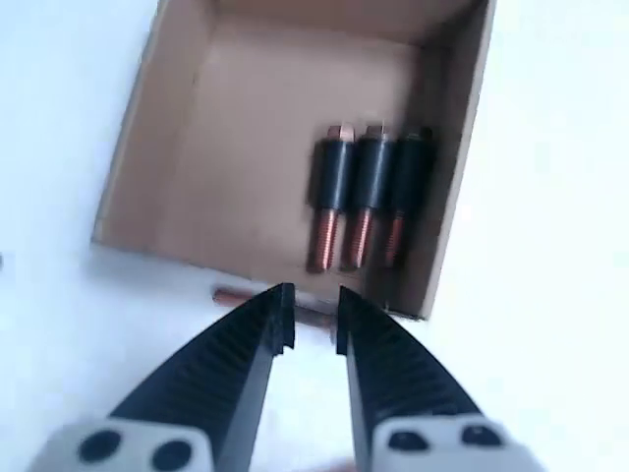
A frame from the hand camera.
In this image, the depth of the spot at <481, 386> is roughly 22.3 cm.
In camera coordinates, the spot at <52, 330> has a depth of 24.2 cm.
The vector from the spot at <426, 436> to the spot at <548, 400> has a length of 17.7 cm.
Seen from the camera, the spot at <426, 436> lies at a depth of 7.7 cm.
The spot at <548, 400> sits 21.9 cm from the camera.
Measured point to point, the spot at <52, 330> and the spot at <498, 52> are 28.7 cm apart.
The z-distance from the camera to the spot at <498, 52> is 24.5 cm.
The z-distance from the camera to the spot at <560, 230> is 23.0 cm.
